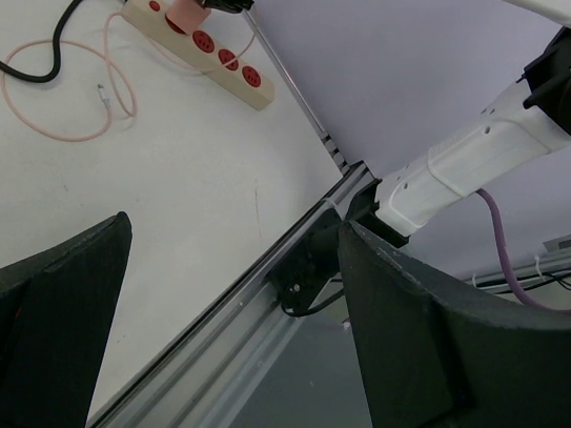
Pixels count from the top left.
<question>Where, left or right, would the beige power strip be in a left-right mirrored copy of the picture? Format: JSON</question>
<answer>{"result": "right"}</answer>
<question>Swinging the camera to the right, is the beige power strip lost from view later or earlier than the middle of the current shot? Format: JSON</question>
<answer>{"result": "earlier"}</answer>
